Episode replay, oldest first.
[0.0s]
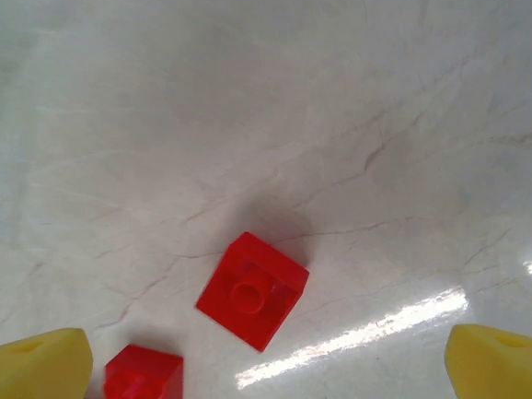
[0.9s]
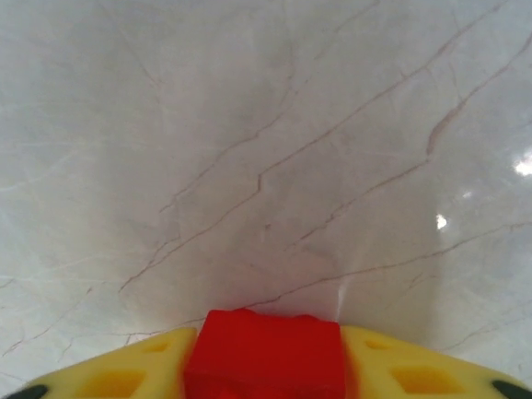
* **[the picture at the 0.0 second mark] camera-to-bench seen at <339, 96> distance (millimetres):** 136
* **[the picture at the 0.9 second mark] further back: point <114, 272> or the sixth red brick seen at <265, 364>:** point <114, 272>
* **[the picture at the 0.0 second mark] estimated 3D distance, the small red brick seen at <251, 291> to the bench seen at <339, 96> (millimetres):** 80
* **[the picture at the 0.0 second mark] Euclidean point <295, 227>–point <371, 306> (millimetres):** 44
